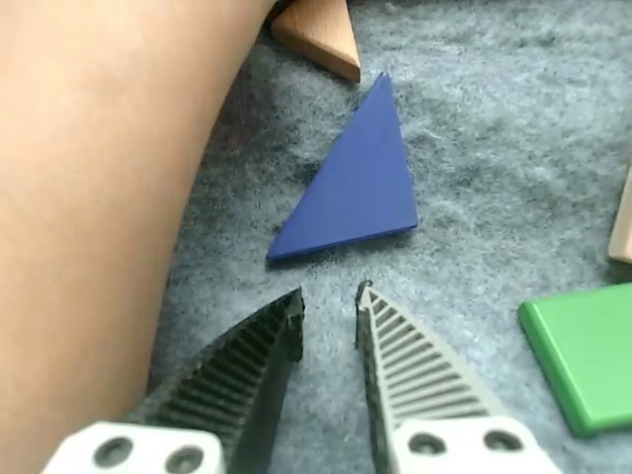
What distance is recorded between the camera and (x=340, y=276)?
0.14m

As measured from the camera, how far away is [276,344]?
0.11m

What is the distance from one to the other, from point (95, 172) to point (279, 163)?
7.0cm

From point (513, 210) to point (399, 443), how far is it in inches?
3.57

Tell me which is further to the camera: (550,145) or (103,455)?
(550,145)

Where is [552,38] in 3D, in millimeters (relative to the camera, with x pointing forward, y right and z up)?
(147, 78, 65)

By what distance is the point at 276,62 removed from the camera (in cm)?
15.1

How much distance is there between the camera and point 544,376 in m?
0.13

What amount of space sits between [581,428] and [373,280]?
68 mm

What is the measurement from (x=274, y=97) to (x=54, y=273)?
0.308ft

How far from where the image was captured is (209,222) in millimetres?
144

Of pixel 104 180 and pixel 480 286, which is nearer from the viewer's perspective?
pixel 104 180

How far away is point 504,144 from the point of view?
0.14 meters

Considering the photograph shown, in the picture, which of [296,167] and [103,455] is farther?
[296,167]

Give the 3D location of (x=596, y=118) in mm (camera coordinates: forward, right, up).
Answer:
(141, 89, 38)

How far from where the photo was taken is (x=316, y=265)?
0.460 ft

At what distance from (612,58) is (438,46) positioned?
5.6cm

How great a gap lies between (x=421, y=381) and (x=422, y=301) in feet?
0.16

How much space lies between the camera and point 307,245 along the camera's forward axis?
13.3 cm

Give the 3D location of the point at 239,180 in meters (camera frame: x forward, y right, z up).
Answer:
(0.146, -0.025, 0.019)

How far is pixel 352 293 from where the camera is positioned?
0.14 meters
